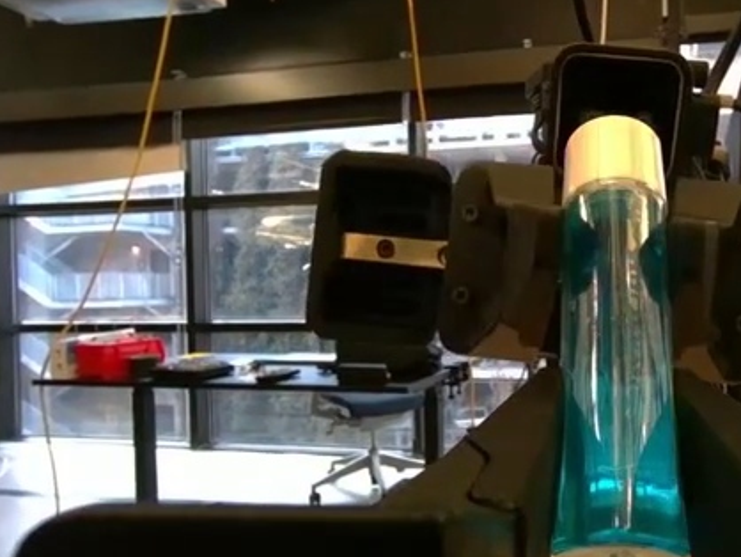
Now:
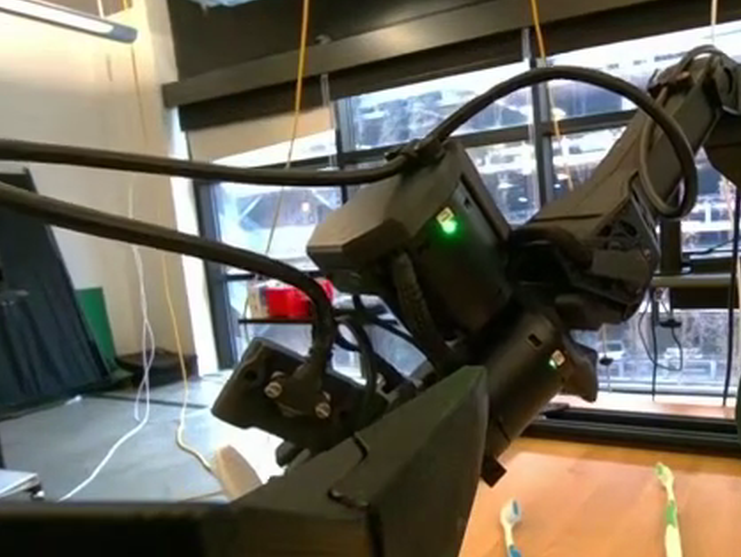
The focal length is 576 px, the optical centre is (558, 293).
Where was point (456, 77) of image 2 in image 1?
[326, 130]
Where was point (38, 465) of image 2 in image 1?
out of view
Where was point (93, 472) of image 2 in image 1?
out of view
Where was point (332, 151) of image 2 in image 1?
[178, 193]
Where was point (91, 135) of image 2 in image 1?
out of view
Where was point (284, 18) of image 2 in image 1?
[132, 47]
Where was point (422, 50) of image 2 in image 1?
[294, 100]
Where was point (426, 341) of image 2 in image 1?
moved
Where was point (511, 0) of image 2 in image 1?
[393, 63]
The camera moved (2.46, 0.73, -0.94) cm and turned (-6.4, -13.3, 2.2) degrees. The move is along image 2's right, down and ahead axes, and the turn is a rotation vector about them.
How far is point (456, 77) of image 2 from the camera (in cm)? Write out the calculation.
In image 1: (326, 130)
Lens distortion: small
With the camera's turn undone = (326, 130) rotated by (6.4, 13.3, -2.2) degrees = (458, 77)
Parallax in x = 458 - 456 = 2 px, too small to triangulate
Depth ≈ 356.9 cm
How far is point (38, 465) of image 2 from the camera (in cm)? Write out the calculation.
In image 1: out of view, so can't triangulate
Depth ≈ 308.8 cm
